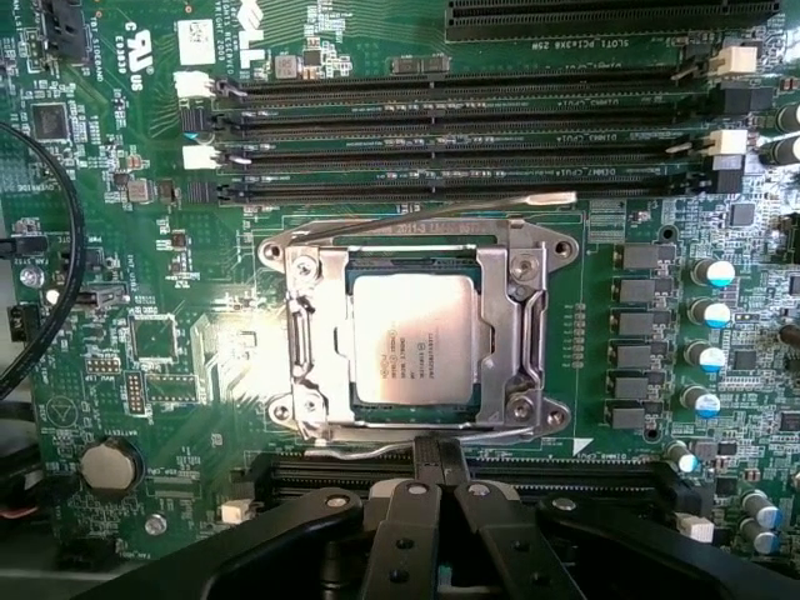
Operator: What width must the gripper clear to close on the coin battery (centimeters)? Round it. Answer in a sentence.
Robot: That'd be about 2 cm.
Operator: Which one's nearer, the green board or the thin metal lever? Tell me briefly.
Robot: The thin metal lever, I think.
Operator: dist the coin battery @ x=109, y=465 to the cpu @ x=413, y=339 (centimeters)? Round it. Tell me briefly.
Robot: Estimated: 12 cm.
